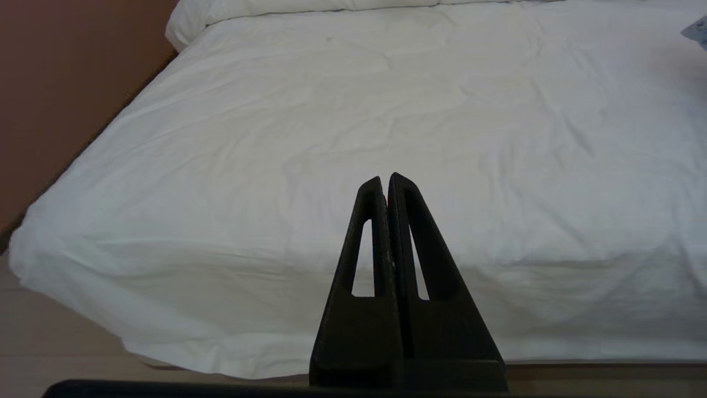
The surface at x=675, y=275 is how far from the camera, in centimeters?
Roughly 44.0 cm.
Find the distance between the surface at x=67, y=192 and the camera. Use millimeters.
Roughly 503 mm.
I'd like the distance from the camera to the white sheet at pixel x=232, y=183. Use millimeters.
Roughly 506 mm.
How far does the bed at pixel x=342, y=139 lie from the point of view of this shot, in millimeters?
Roughly 576 mm.
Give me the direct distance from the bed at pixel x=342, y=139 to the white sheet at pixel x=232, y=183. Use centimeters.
Roughly 18.6 cm.
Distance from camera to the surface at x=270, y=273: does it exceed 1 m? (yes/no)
No.
